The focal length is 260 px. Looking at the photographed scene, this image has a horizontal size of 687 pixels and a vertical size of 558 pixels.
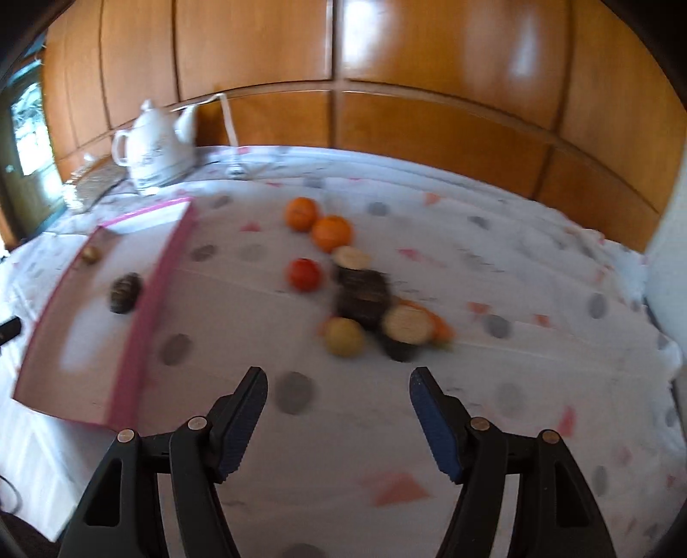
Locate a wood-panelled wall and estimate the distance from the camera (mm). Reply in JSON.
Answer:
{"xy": [430, 86], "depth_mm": 293}

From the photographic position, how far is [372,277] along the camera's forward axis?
0.675 ft

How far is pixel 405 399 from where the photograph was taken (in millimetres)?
166

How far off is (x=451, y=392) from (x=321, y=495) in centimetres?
11.3

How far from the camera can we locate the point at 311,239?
0.279 meters

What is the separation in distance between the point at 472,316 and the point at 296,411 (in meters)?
0.169

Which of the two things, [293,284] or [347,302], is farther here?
[293,284]

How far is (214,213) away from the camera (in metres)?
0.310

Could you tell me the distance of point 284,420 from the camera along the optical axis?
0.497 ft

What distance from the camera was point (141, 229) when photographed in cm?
29.3

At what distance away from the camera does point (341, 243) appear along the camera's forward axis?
0.252 meters

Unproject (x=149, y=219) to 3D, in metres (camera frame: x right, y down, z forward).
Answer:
(-0.266, -0.113, 0.291)

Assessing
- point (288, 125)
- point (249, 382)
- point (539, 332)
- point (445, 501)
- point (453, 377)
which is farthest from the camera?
point (288, 125)

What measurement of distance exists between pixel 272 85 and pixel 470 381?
533 mm

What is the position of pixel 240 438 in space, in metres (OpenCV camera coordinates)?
(-0.033, 0.047, 0.076)

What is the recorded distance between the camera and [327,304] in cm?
21.9

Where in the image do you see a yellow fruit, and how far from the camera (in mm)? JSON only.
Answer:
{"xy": [345, 336], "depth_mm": 178}

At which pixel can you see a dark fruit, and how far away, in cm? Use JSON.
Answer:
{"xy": [363, 296], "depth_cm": 19.7}

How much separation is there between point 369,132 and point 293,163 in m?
0.145

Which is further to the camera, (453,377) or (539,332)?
(539,332)

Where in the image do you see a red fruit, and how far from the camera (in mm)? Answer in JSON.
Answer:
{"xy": [304, 274], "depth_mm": 216}
